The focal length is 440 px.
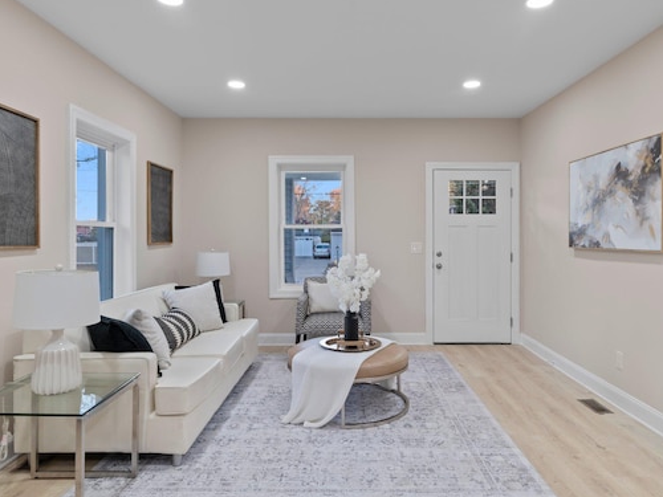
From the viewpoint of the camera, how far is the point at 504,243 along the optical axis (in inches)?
194

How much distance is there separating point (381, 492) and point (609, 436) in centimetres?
159

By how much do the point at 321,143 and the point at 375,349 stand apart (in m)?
2.73

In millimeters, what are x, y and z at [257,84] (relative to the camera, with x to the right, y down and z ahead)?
(-638, -1441, 3890)

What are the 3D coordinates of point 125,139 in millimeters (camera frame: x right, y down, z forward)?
(-1729, -915, 3789)

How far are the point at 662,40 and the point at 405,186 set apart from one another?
2663 millimetres

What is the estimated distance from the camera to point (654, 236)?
272cm

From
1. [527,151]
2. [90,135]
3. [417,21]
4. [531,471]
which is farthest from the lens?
[527,151]

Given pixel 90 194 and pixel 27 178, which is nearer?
pixel 27 178

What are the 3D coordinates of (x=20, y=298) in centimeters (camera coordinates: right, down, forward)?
(-140, 23, 205)

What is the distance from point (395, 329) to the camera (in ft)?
16.4

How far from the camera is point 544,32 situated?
2843 millimetres

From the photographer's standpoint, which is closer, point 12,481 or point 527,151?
point 12,481

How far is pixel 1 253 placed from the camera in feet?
8.18

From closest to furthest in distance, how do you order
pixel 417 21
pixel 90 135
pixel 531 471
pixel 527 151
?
pixel 531 471 < pixel 417 21 < pixel 90 135 < pixel 527 151

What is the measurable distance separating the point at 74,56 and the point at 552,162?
4.09 meters

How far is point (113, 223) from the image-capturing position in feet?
12.6

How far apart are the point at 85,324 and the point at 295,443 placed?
1350mm

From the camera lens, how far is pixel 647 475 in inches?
86.8

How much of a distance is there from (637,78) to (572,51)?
1.57ft

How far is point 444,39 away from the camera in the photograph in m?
2.97

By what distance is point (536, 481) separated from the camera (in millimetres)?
2165
